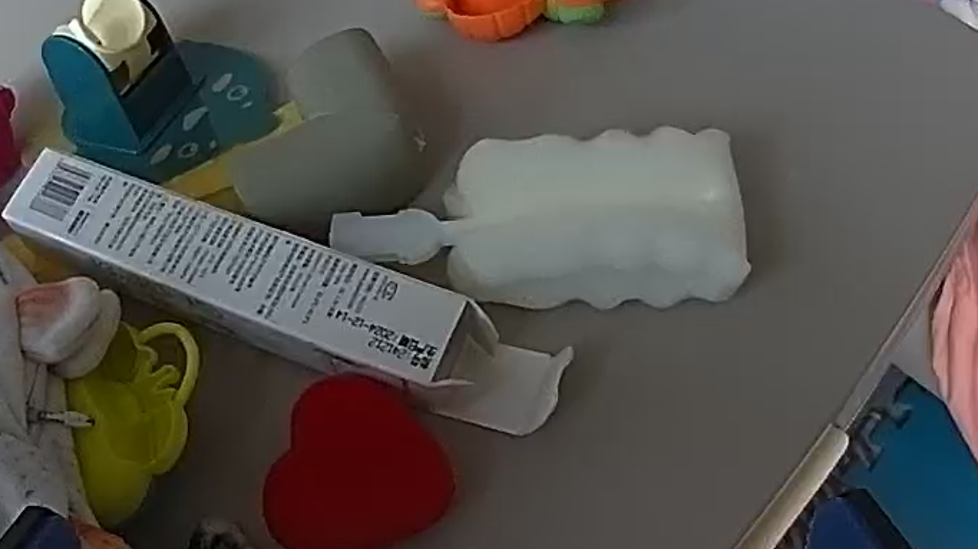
Query: How wide should I open the fingers to get around the red heart @ (359, 478)?
[a] 4.5 centimetres [b] 2.8 centimetres
Result: a
Query: I need the width of the long white carton.
[a] 3.1 centimetres [b] 6.3 centimetres
Result: a
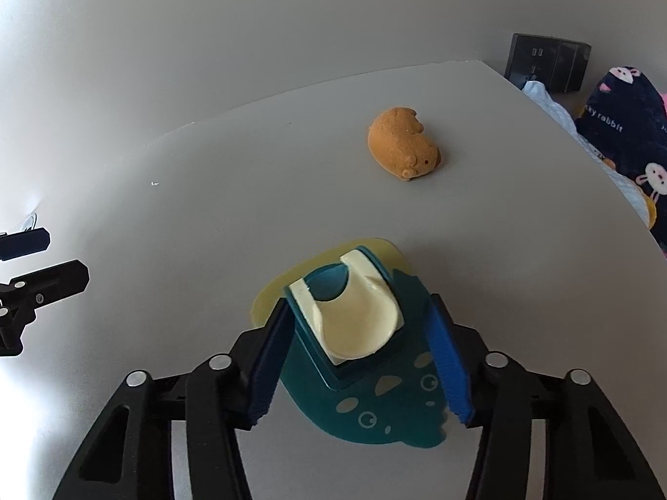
Query: How wide should I open the fingers to get around the yellow plush @ (397, 144)?
[a] 3.2 centimetres [b] 5.7 centimetres
Result: a
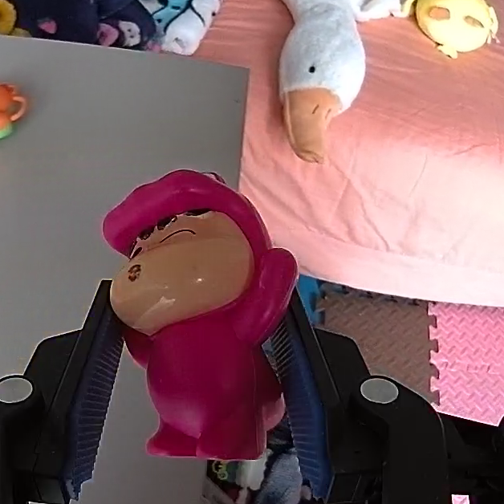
Query: How wide should I open the fingers to get around the pink toy?
[a] 6.6 centimetres [b] 3.3 centimetres
Result: b
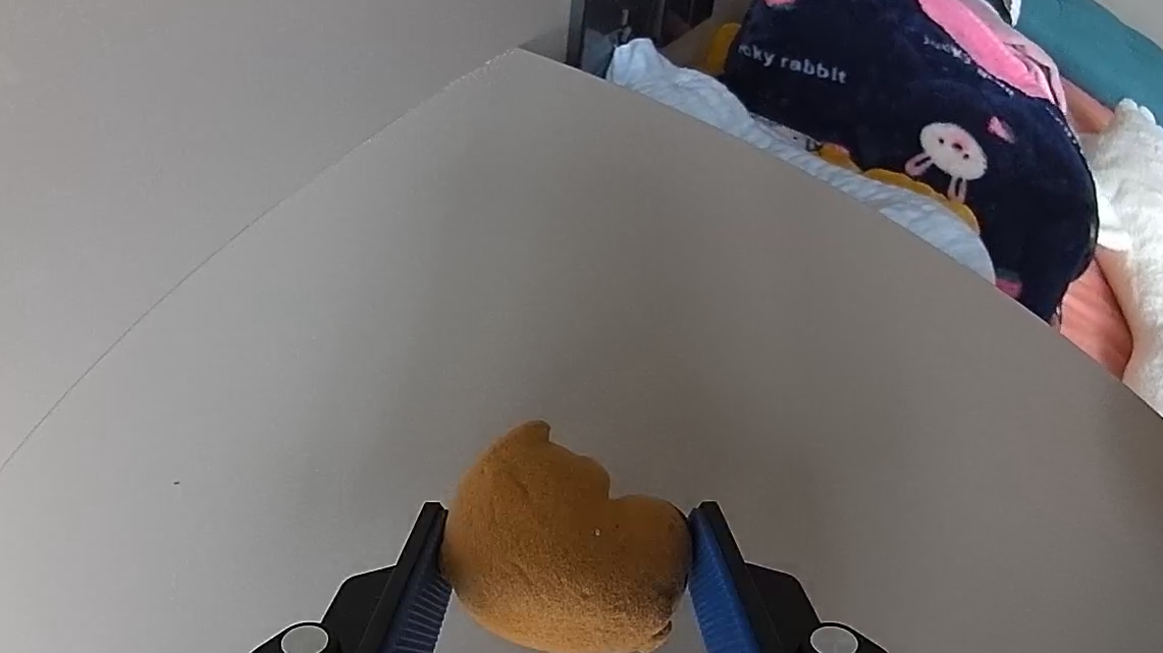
Query: How wide should I open the fingers to get around the small brown toy @ (573, 570)?
[a] 2.4 centimetres [b] 7.5 centimetres [c] 4.3 centimetres [d] 13.1 centimetres
Result: c
